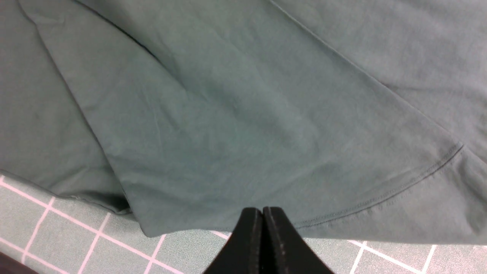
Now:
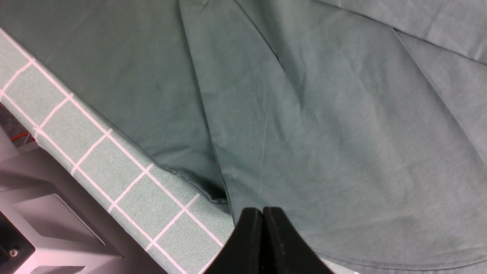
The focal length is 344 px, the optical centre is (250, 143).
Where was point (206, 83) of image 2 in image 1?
[84, 98]
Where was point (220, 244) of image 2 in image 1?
[147, 257]
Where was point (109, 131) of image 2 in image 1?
[2, 178]
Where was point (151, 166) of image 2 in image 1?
[53, 200]
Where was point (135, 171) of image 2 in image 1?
[38, 210]
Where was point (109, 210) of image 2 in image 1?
[23, 260]
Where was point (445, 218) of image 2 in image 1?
[362, 153]
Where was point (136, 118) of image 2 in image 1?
[24, 156]
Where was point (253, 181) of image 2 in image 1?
[158, 179]
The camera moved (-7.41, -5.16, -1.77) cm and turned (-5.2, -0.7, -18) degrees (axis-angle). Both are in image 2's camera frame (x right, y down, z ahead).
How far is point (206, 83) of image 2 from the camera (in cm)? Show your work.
In image 1: (84, 98)
Lens distortion: small
Without the rotation = (84, 98) rotated by (5.2, 0.7, 18) degrees = (113, 17)
Parallax in x = 113 - 206 = -93 px
Pixels from centre = 113 - 250 = -137 px
Depth = (focal length * move right - pixels from centre * move ahead) / parallax = (344 * (-7.41) - (-137) * (-1.77)) / (-93) = (-2549.04 - 242.49) / (-93) = -2791.53 / (-93) = 30.0 cm
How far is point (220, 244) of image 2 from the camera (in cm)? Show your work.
In image 1: (147, 257)
Lens distortion: small
Without the rotation = (147, 257) rotated by (5.2, 0.7, 18) degrees = (129, 188)
Parallax in x = 129 - 220 = -91 px
Pixels from centre = 129 - 250 = -121 px
Depth = (focal length * move right - pixels from centre * move ahead) / parallax = (344 * (-7.41) - (-121) * (-1.77)) / (-91) = (-2549.04 - 214.17) / (-91) = -2763.21 / (-91) = 30.4 cm
